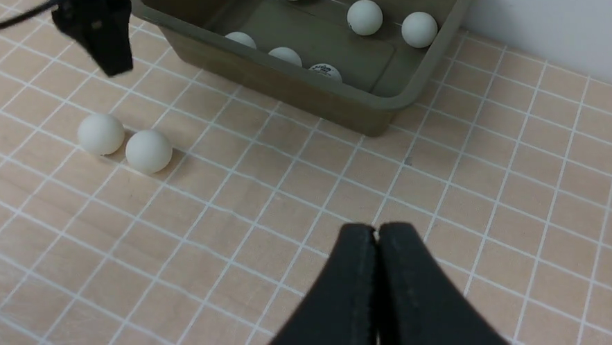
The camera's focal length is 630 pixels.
Suppose a toss meant for the smooth matte white ball at [365, 12] hit the smooth round white ball at [100, 130] instead. Did it go wide to the left or right of the target, as seen by the camera?
A: right B: left
B
After trading the spots of the smooth round white ball at [100, 130] and the smooth matte white ball at [365, 12], which way would the smooth matte white ball at [365, 12] have moved in the picture, left or right?
A: right B: left
B
If this photo were flipped upside down, would the smooth matte white ball at [365, 12] appear below the smooth round white ball at [100, 130]?
A: no B: yes
B
